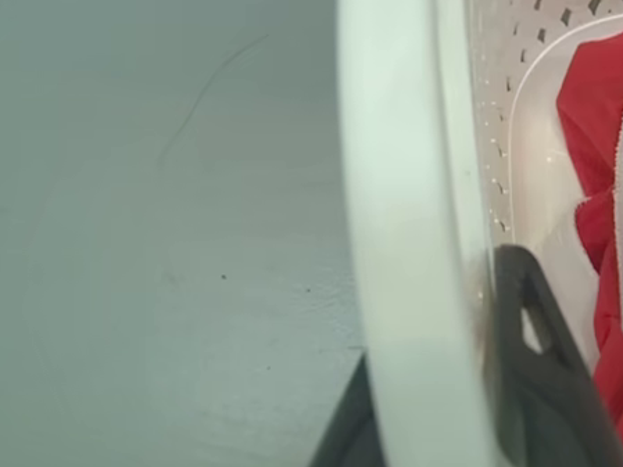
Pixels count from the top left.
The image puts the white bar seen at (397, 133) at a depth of 6.3 centimeters.
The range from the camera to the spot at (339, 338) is 22.9 centimeters.
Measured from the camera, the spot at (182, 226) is 24.5 centimeters away.
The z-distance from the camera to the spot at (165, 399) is 23.5 centimeters.
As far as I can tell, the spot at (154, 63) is 25.7 centimeters from the camera.
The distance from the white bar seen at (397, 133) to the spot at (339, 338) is 17.2 centimeters.
